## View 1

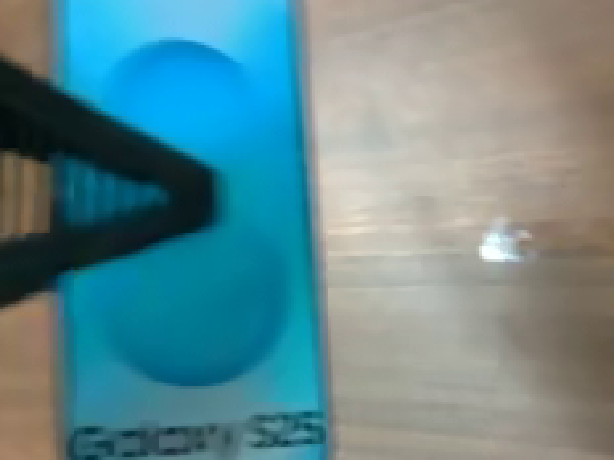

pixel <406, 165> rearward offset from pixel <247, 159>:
15.7 cm
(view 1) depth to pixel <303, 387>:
23.1 cm
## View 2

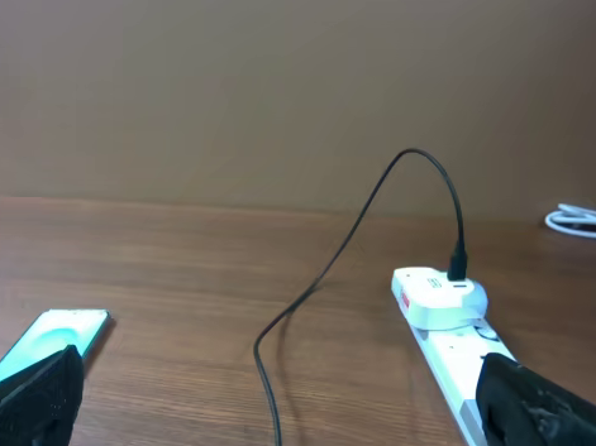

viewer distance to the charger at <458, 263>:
36.7 cm
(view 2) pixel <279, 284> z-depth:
46.6 cm
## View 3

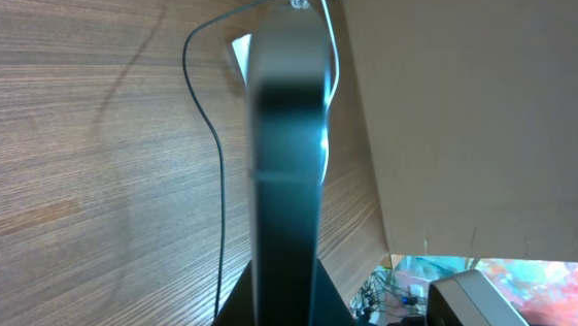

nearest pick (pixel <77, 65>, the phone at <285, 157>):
the phone at <285, 157>
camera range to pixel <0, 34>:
31.7 cm
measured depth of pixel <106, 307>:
37.0 cm
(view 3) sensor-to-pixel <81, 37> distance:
37.6 cm
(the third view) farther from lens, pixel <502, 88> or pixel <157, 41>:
pixel <502, 88>
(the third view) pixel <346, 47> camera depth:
90.6 cm
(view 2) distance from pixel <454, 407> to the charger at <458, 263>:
11.9 cm
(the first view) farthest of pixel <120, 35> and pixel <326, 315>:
pixel <326, 315>
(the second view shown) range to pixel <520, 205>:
63.2 cm
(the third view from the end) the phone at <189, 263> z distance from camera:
22.9 cm
